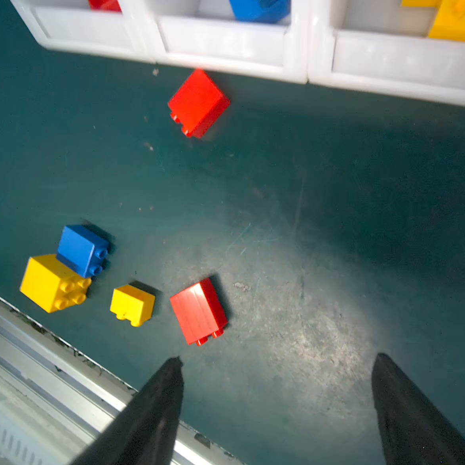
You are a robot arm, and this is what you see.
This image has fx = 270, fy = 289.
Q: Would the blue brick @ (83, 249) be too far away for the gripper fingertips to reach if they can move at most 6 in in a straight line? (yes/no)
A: yes
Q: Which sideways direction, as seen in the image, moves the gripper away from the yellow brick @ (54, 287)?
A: right
